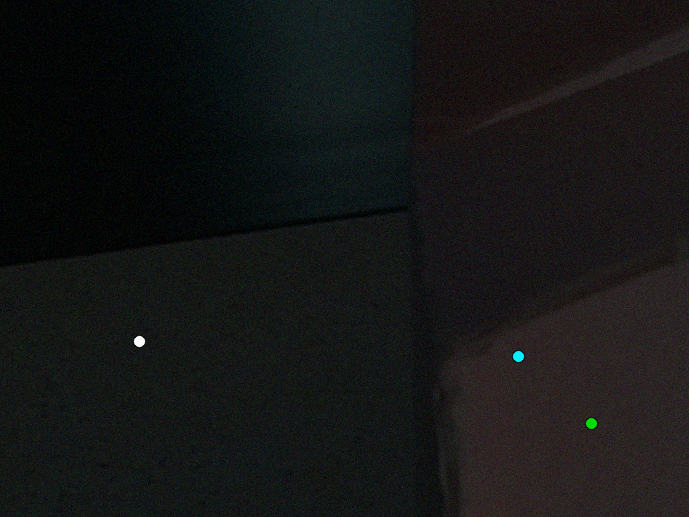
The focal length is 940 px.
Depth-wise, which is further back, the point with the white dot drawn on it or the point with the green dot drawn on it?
The point with the white dot drawn on it.

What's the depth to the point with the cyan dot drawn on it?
~9.0 cm.

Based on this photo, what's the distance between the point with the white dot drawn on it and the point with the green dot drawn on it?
~30.0 cm.

